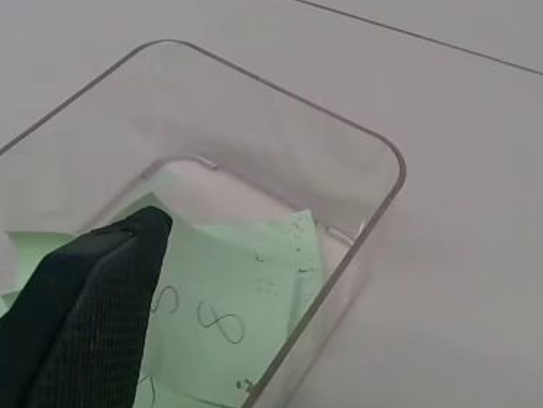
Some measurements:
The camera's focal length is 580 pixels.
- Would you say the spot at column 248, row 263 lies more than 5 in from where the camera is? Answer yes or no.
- yes
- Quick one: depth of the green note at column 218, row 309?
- 0.232 m, roughly.
